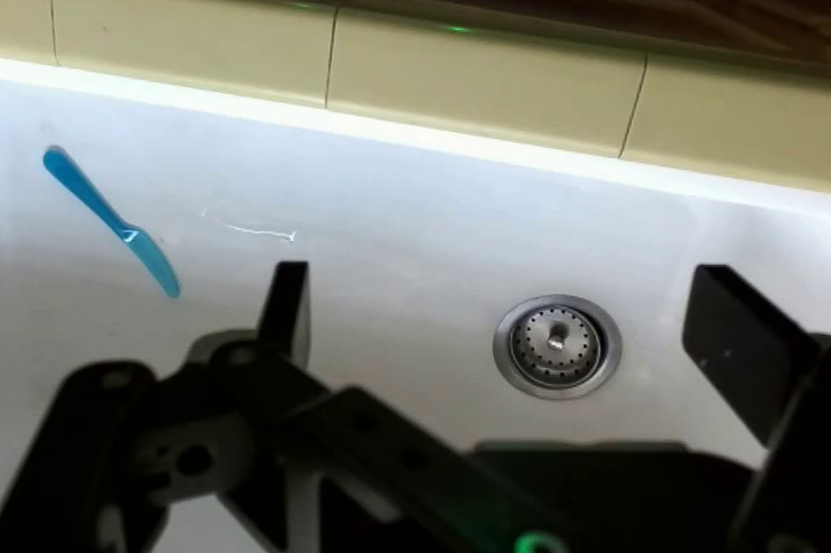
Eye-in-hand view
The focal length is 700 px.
- Edge to edge, how wide is the drain at 554,336? No need to be exact.
- 11 cm
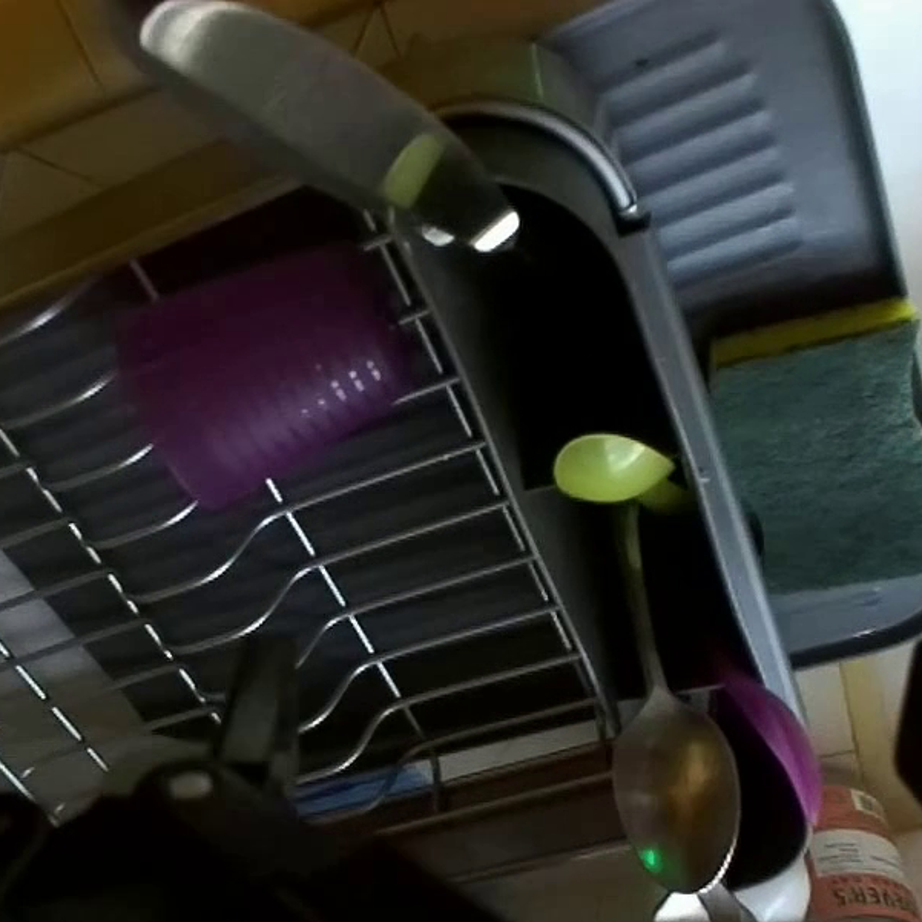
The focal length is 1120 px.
- Edge to edge, how wide is the purple cup at 267,350? No need to be exact.
- 9 cm
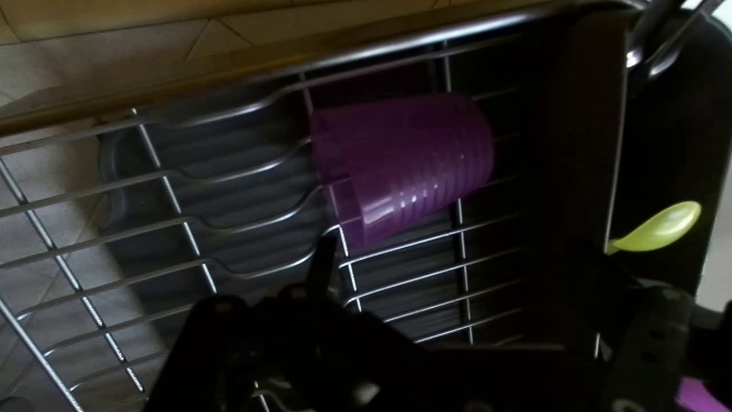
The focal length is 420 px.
- Edge to edge, how wide is the translucent purple plastic cup at 402,149? No need to be exact.
- 6 cm
